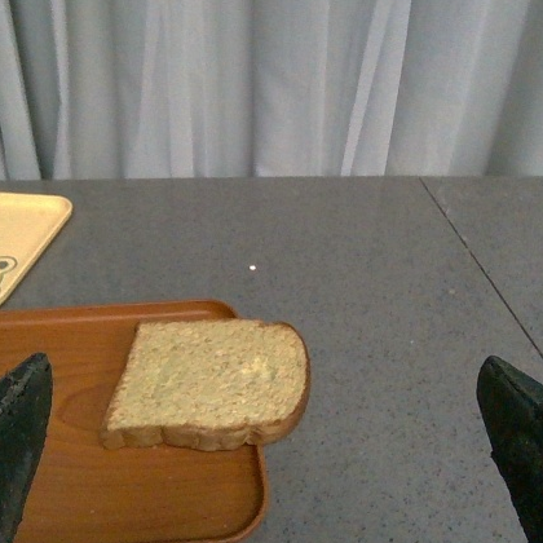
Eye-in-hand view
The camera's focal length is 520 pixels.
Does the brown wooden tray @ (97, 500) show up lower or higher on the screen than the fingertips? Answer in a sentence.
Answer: In the picture, the brown wooden tray @ (97, 500) appears lower than the fingertips.
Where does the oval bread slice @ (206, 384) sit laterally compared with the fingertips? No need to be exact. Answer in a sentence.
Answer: The sideways correction needed to align the end effector with the oval bread slice @ (206, 384) is 20 millimetres to the left.
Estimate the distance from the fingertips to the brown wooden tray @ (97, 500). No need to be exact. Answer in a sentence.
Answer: The distance separating the brown wooden tray @ (97, 500) from the fingertips is 276 millimetres.
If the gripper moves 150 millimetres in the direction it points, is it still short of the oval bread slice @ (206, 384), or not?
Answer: yes
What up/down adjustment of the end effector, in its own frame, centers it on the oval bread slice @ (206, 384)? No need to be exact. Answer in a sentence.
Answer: In end-effector coordinates, the vertical delta from the gripper's pointing axis to the oval bread slice @ (206, 384) is 195 millimetres down.
